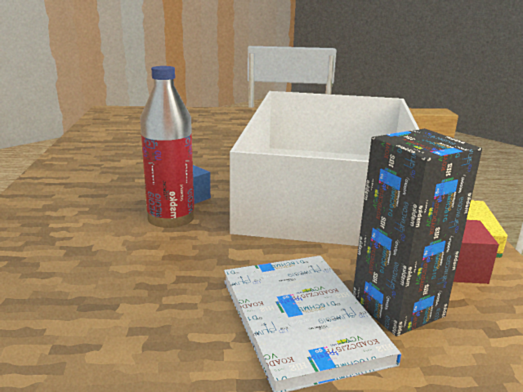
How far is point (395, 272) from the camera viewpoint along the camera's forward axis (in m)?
0.478

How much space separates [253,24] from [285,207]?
4.404m

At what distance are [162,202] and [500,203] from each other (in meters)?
2.625

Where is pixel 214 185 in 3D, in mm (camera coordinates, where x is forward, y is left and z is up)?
(840, 80, 17)

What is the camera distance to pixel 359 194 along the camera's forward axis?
2.078 feet

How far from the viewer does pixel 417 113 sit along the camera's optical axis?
2.227m

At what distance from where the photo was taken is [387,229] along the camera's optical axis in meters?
0.477

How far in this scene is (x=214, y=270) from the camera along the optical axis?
1.963ft

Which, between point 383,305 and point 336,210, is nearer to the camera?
point 383,305

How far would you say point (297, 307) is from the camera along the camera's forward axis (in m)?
0.511

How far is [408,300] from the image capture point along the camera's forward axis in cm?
48.2

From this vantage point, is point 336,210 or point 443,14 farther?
point 443,14

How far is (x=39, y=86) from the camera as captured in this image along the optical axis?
3527mm

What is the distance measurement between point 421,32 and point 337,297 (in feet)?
13.517

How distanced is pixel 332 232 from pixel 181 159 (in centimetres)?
22.5

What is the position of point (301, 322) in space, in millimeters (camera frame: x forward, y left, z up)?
(489, -39, -125)

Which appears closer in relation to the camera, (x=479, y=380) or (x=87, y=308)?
(x=479, y=380)
